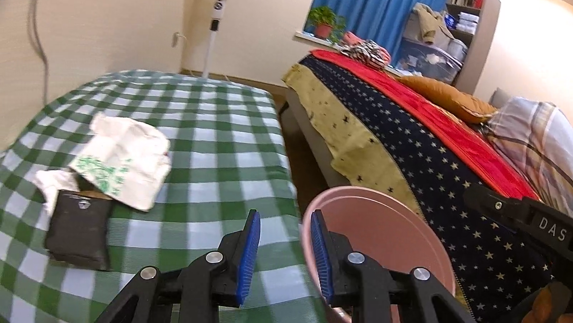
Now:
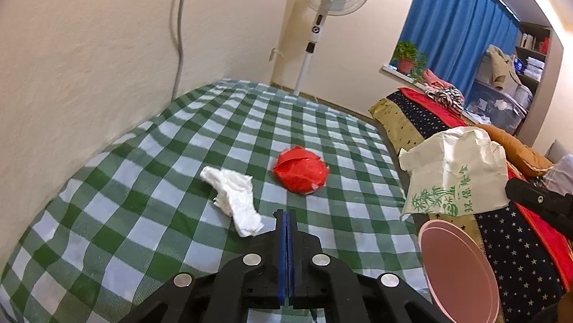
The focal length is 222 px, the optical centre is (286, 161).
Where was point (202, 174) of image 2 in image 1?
[34, 180]
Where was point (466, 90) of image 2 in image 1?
[394, 49]
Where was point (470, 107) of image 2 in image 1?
[399, 65]
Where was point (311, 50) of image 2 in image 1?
[215, 28]
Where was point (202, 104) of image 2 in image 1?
[68, 105]
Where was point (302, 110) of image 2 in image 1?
[176, 87]
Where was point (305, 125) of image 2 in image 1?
[173, 103]
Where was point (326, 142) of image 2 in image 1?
[190, 115]
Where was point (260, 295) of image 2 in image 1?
on the gripper
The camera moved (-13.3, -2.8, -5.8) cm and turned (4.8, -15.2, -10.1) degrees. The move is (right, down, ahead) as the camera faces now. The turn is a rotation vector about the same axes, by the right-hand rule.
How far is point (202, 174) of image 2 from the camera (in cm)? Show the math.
In image 1: (34, 180)
Lens distortion: too large to triangulate
Depth ≈ 23.8 cm
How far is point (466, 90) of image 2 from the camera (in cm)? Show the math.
In image 1: (394, 49)
Lens distortion: too large to triangulate
Depth ≈ 181.6 cm
